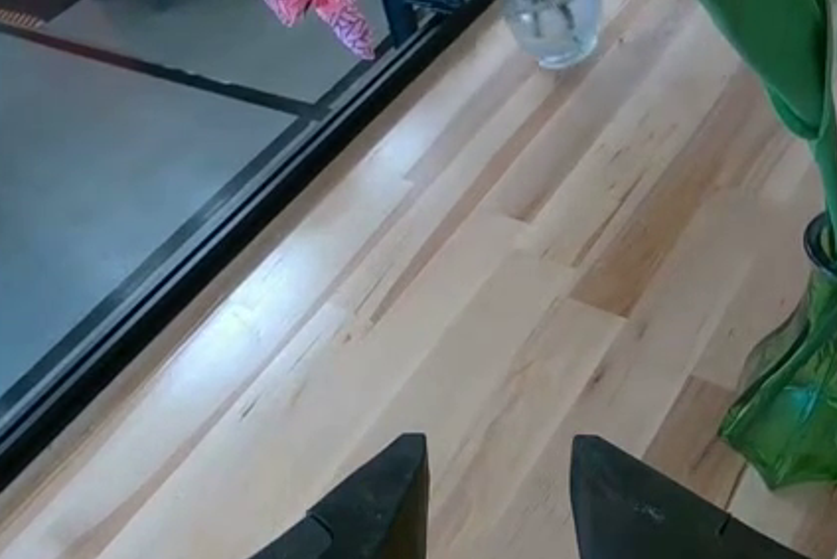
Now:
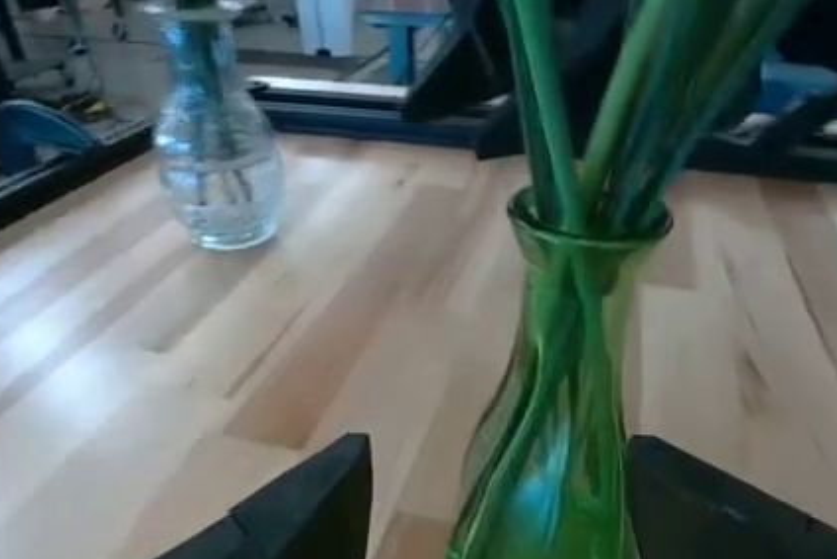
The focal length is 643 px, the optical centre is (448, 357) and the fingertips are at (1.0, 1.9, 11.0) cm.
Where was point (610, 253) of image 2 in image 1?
out of view
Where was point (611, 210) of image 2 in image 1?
out of view
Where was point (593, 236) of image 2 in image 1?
out of view
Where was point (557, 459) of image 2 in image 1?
[818, 377]
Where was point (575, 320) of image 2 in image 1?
out of view
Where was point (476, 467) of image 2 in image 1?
[756, 369]
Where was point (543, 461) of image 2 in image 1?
[807, 378]
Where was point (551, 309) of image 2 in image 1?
[825, 300]
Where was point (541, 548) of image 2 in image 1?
[795, 427]
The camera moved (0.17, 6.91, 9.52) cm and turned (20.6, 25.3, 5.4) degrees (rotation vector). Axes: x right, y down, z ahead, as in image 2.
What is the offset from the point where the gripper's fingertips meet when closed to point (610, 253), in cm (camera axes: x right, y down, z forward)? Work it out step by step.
Match in image 1: out of view, so can't triangulate
Depth by eye ≈ 13.3 cm
Right of the camera = (x − centre x) × depth ÷ focal length = (610 − 448) × 13.3 ÷ 643 = 3.4 cm
Down from the camera = (y − centre y) × depth ÷ focal length = (253 − 357) × 13.3 ÷ 643 = -2.2 cm
From the fingertips = (right, down, depth) − fingertips = (3.4, -2.2, 13.3) − (1.0, 1.9, 11.0) = (2.4, -4.1, 2.3) cm
If I closed now, would that point be between the fingertips? no
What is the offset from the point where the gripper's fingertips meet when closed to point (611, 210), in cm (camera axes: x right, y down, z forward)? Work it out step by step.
Match in image 1: out of view, so can't triangulate
Depth by eye ≈ 13.3 cm
Right of the camera = (x − centre x) × depth ÷ focal length = (611 − 448) × 13.3 ÷ 643 = 3.4 cm
Down from the camera = (y − centre y) × depth ÷ focal length = (210 − 357) × 13.3 ÷ 643 = -3.0 cm
From the fingertips = (right, down, depth) − fingertips = (3.4, -3.0, 13.3) − (1.0, 1.9, 11.0) = (2.4, -4.9, 2.3) cm
If I closed now, would that point be between the fingertips? no
